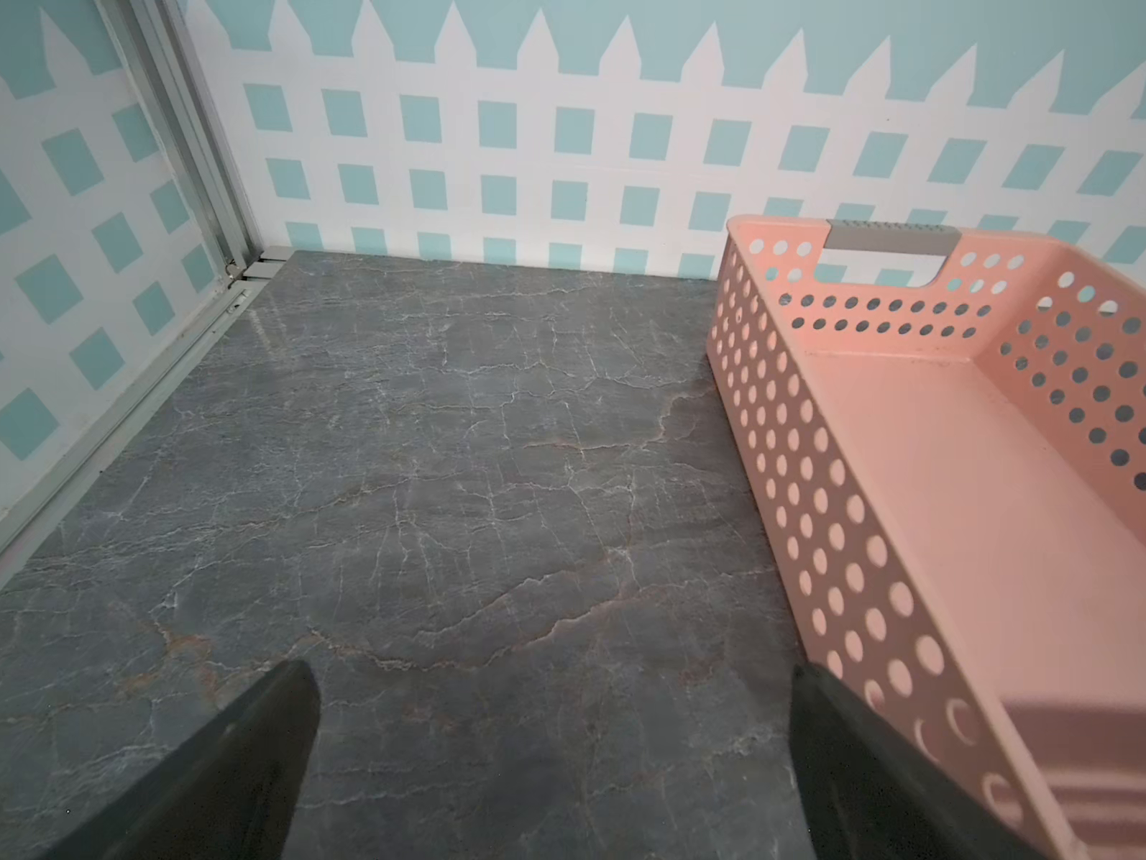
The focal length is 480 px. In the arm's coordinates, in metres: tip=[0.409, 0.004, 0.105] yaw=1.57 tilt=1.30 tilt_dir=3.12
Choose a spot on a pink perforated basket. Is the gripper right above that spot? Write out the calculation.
Pink perforated basket: pixel (978, 426)
Spot straight below the gripper: (530, 813)
Error right in the picture ≈ 0.269 m
Error up in the picture ≈ 0.173 m
Picture right, in the arm's axes = (cos(yaw), sin(yaw)) = (cos(1.57), sin(1.57)) = (0.001, 1.000)
Picture up, in the arm's axes = (-sin(yaw), cos(yaw)) = (-1.000, 0.001)
Move = error right × picture right + error up × picture up = 0.269 × (0.001, 1.000) + 0.173 × (-1.000, 0.001) = (-0.173, 0.269) m
New position = tip + move = (0.409, 0.004) + (-0.173, 0.269) = (0.236, 0.273) m
Length of the move = √((-0.173)² + 0.269²) = 0.320 m
Lined up (within 0.02 m)? 0.320 ≥ 0.02, so no
